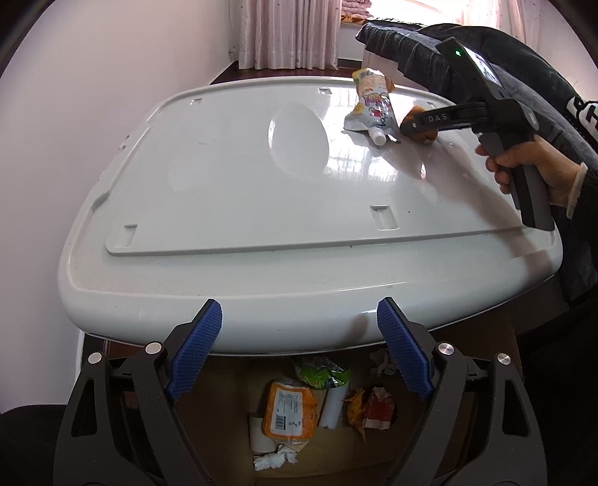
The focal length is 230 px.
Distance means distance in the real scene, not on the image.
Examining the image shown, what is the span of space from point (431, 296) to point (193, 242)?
0.180m

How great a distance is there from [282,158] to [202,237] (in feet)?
0.377

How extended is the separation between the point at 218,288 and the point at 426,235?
0.543 feet

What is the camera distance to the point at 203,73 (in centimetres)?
98.4

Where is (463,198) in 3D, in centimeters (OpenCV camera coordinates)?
(17.7, -4.8, 20.2)

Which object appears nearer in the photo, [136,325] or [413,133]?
[136,325]

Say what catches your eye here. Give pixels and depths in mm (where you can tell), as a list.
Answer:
- pink wall (93, 94)
- sock (428, 136): 251 mm
- pouch (372, 105): 252 mm
- cardboard box (503, 337)
- dark padded sofa (523, 79)

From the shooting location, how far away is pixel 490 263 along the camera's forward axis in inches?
6.18

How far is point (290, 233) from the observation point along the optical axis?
16.9cm

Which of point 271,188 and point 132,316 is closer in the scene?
point 132,316

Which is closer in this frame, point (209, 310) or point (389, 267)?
point (209, 310)

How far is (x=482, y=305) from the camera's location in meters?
0.140

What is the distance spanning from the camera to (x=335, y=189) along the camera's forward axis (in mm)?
198

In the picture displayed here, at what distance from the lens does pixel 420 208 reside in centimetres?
18.9

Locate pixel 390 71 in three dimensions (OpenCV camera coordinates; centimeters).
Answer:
(42.1, -81.0, 80.1)

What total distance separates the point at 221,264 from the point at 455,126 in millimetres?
257

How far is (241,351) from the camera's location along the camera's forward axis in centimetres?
12.9

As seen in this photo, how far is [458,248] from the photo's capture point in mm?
167
